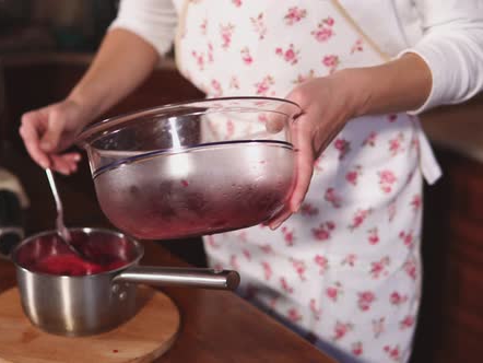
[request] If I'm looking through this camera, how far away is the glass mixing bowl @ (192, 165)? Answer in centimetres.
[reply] Roughly 108 centimetres from the viewpoint.
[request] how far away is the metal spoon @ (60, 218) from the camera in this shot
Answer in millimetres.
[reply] The metal spoon @ (60, 218) sits about 1350 millimetres away.
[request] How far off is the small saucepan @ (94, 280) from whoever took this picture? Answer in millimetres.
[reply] It's 1222 millimetres away.
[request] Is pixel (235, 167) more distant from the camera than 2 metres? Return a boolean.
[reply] False
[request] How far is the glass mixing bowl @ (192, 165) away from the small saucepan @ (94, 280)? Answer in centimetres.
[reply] About 22 centimetres apart.
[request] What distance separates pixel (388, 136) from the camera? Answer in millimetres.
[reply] Estimated at 1483 millimetres.
